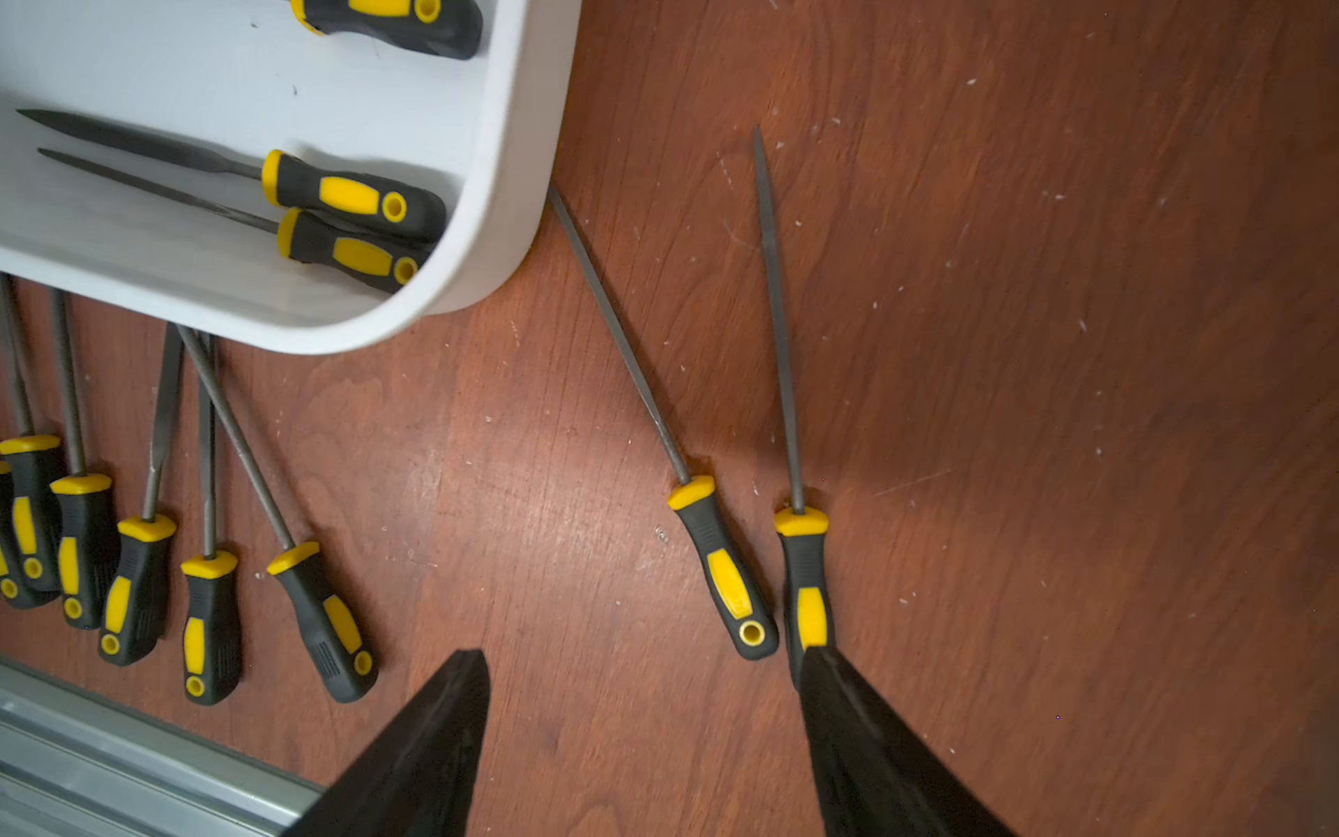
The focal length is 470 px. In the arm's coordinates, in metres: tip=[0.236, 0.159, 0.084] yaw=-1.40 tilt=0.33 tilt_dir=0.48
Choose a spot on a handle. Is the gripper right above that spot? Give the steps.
Handle: pixel (137, 597)
Where the gripper would land: (676, 528)
Error right in the picture ≈ -0.220 m
Error up in the picture ≈ -0.036 m
Picture right, in the arm's axes = (cos(yaw), sin(yaw)) = (cos(-1.40), sin(-1.40)) = (0.170, -0.985)
Picture up, in the arm's axes = (-sin(yaw), cos(yaw)) = (0.985, 0.170)
Move = error right × picture right + error up × picture up = -0.220 × (0.170, -0.985) + (-0.036) × (0.985, 0.170) = (-0.073, 0.211) m
Target = tip + move = (0.236, 0.159) + (-0.073, 0.211) = (0.163, 0.370) m
Distance to move = √((-0.073)² + 0.211²) = 0.223 m
Lined up (within 0.02 m)? 0.223 ≥ 0.02, so no
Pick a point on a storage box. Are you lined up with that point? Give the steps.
Storage box: pixel (211, 71)
Where the gripper would land: (676, 528)
Error right in the picture ≈ -0.160 m
Error up in the picture ≈ 0.146 m
Picture right, in the arm's axes = (cos(yaw), sin(yaw)) = (cos(-1.40), sin(-1.40)) = (0.170, -0.985)
Picture up, in the arm's axes = (-sin(yaw), cos(yaw)) = (0.985, 0.170)
Move = error right × picture right + error up × picture up = -0.160 × (0.170, -0.985) + 0.146 × (0.985, 0.170) = (0.117, 0.182) m
Target = tip + move = (0.236, 0.159) + (0.117, 0.182) = (0.353, 0.341) m
Distance to move = √(0.117² + 0.182²) = 0.216 m
Lined up (within 0.02 m)? 0.216 ≥ 0.02, so no
